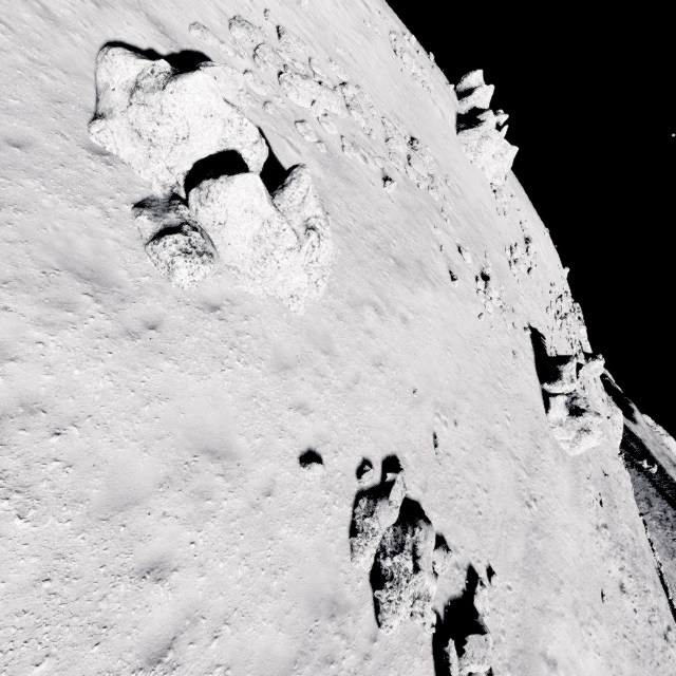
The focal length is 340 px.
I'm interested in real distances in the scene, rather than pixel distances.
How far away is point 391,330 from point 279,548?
810cm

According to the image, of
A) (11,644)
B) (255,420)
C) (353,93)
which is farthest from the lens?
(353,93)

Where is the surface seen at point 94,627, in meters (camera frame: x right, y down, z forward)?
(-3.37, 4.01, 4.68)

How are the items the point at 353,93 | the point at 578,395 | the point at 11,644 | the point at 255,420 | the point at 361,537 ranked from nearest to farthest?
1. the point at 11,644
2. the point at 255,420
3. the point at 361,537
4. the point at 353,93
5. the point at 578,395

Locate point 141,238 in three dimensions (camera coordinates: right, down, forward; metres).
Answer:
(-4.26, -2.16, 7.32)

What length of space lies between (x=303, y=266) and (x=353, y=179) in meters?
8.10

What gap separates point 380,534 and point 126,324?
25.2 ft

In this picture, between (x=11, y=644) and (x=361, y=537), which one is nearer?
(x=11, y=644)

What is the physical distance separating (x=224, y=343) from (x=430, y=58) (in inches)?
1347

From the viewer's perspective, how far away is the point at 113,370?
5988 mm

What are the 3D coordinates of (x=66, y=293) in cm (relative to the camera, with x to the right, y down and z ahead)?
(-481, -79, 597)

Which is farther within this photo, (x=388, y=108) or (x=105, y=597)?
(x=388, y=108)

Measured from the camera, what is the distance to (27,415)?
5008mm

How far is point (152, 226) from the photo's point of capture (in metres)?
7.28

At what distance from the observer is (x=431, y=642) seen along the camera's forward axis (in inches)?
341

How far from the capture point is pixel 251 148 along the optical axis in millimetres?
8430

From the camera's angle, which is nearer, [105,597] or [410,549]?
[105,597]

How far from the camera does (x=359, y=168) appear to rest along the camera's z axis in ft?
50.8

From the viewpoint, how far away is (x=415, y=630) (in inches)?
334

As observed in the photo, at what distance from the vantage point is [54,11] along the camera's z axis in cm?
809

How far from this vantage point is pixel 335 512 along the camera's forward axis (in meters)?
8.19

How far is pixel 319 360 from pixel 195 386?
362cm

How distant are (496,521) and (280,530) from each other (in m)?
10.2
